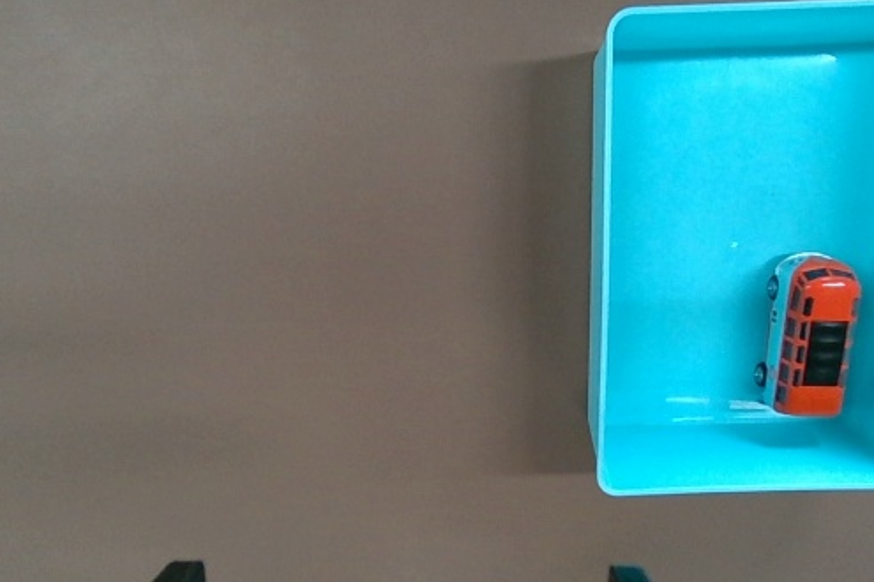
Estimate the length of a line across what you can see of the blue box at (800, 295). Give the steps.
Actual span ~ 31.8 cm
Opposite edges: (797, 488), (805, 2)
Span in the image = sqrt((805 - 797)**2 + (488 - 2)**2) = 486 px
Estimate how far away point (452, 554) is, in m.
0.614
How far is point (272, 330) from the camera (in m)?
0.562
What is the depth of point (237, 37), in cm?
50.5
